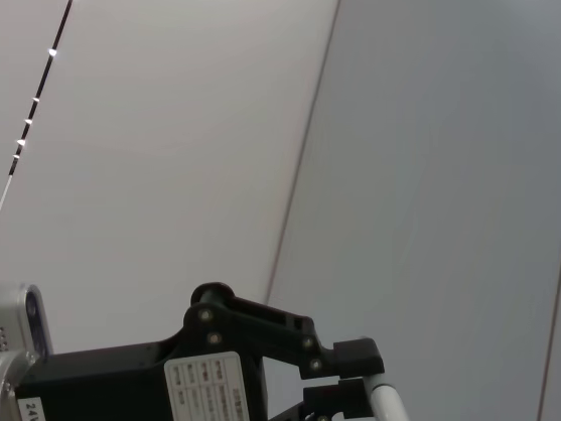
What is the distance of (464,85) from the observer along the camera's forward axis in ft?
2.169

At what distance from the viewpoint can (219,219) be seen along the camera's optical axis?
0.810 m

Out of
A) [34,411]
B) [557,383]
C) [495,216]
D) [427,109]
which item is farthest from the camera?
[427,109]

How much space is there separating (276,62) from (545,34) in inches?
14.92

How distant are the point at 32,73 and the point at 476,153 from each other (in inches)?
20.14

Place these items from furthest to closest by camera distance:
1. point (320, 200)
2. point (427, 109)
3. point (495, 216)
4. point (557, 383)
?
point (320, 200), point (427, 109), point (495, 216), point (557, 383)

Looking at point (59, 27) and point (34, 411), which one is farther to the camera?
point (59, 27)

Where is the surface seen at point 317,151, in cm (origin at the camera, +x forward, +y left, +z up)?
(84.1, -5.1, 8.1)

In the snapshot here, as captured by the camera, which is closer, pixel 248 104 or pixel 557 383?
pixel 557 383

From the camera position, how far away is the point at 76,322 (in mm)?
720

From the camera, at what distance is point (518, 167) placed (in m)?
0.574

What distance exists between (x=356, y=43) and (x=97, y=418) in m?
0.737

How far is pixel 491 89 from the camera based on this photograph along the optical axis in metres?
0.630

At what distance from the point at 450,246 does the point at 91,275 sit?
416 mm

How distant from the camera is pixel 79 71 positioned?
751 millimetres

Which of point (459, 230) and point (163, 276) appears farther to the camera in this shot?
point (163, 276)

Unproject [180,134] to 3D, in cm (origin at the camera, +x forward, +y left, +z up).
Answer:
(79.8, 13.0, 10.0)

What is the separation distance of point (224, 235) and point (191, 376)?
2.041 ft

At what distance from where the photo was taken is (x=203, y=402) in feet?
0.629

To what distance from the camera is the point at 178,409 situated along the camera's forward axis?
193 mm

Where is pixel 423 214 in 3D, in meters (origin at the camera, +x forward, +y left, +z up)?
(0.649, -0.151, -0.004)

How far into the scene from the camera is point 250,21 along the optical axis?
857 mm
